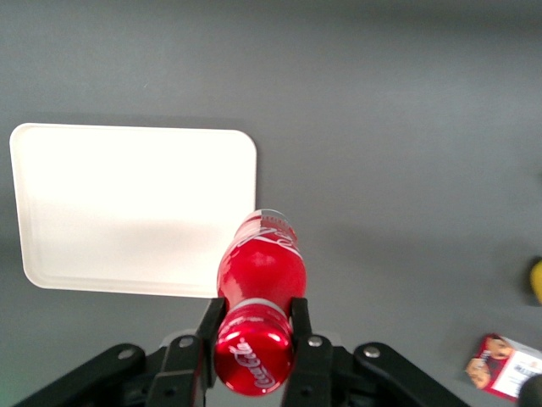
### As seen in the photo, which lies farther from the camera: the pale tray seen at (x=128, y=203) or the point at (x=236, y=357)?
pale tray seen at (x=128, y=203)

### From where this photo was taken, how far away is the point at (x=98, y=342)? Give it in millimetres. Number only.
560

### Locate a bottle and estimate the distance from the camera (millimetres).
(x=260, y=270), 163mm

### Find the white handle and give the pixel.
No white handle in this image.

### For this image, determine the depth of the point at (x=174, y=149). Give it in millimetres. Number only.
496

